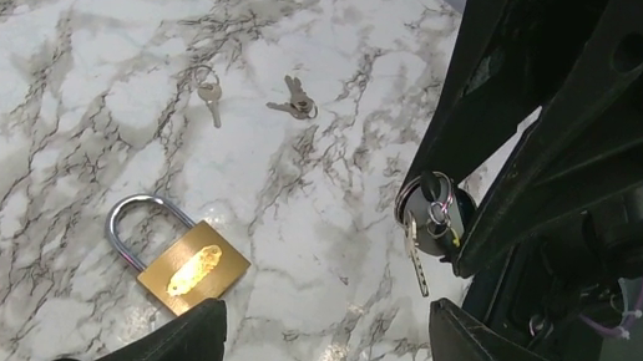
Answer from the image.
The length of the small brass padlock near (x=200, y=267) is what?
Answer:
9.9cm
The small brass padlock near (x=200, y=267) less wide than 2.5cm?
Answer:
no
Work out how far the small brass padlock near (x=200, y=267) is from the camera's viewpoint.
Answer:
35.3cm
